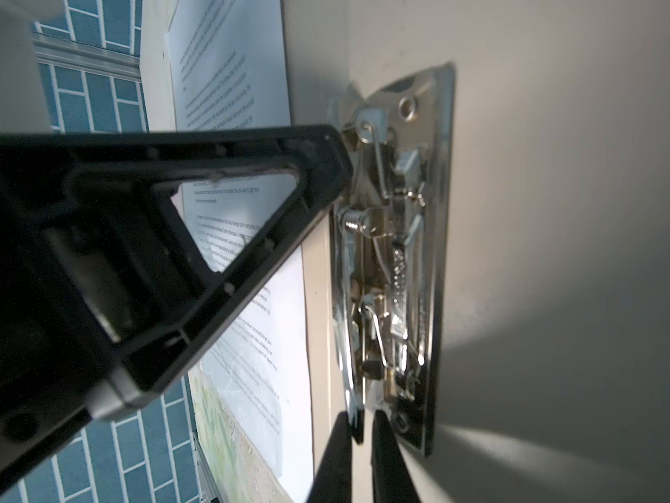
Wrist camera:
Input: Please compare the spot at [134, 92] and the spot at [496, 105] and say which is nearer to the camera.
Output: spot at [496, 105]
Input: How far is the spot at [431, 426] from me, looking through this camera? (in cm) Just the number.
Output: 8.2
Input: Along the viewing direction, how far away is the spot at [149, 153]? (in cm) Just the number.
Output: 7.8
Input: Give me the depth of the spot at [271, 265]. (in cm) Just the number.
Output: 8.6
